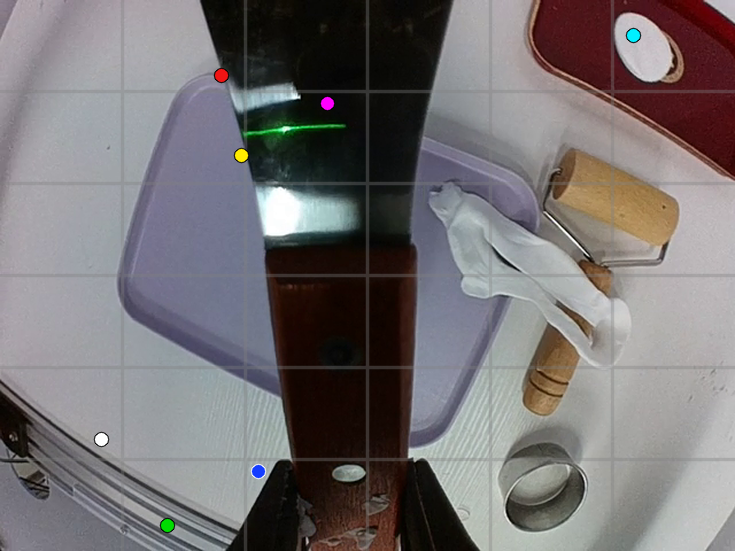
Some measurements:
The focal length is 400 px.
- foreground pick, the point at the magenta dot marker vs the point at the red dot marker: The point at the magenta dot marker
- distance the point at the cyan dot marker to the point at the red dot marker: 36 cm
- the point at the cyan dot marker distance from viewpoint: 23 cm
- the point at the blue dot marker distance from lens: 32 cm
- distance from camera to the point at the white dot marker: 35 cm
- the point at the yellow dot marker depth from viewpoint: 29 cm
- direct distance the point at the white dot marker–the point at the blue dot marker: 20 cm
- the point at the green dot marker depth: 33 cm
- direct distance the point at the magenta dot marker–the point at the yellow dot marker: 27 cm
